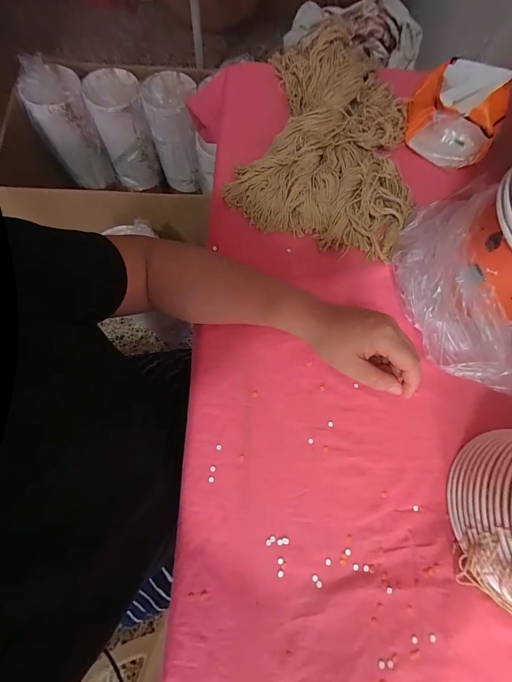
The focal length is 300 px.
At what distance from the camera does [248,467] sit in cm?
31.8

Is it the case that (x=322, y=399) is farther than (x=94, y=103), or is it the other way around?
(x=94, y=103)

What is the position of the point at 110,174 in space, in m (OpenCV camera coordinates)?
(-0.522, -0.600, 1.082)

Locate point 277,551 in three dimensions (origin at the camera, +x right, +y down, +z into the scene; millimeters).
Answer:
(21, 208, 296)

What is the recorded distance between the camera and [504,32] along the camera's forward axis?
78.9 centimetres

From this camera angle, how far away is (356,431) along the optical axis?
0.334 metres

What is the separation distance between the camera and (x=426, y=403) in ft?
1.142

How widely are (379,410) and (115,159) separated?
46.46 inches

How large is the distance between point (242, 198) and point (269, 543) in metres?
0.410

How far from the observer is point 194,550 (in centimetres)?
29.3

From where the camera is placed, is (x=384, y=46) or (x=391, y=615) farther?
(x=384, y=46)

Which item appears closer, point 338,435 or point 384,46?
point 338,435

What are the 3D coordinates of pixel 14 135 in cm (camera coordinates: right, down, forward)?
(-75.2, -64.0, 93.8)

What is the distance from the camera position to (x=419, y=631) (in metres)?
0.281

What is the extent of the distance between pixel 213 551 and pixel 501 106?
0.651m

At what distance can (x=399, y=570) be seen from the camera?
29.5 cm

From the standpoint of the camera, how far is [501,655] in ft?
0.913

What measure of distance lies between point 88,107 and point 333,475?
1.167 m

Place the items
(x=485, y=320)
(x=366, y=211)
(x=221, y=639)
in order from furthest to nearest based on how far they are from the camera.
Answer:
(x=366, y=211)
(x=485, y=320)
(x=221, y=639)

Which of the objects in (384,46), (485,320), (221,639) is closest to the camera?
(221,639)

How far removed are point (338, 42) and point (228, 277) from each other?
0.416m

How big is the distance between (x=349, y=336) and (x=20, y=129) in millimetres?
1219

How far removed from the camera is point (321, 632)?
0.277 m
